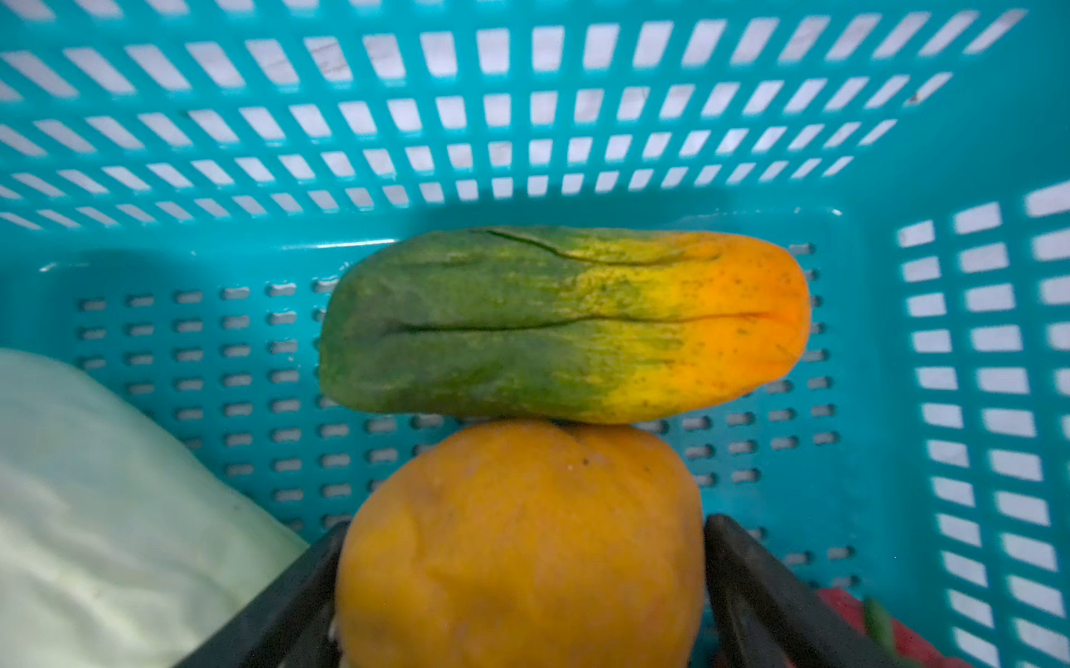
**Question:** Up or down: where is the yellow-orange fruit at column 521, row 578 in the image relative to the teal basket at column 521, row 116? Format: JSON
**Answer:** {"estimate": "down"}

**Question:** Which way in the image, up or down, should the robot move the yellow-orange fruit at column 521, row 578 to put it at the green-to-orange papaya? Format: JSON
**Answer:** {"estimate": "up"}

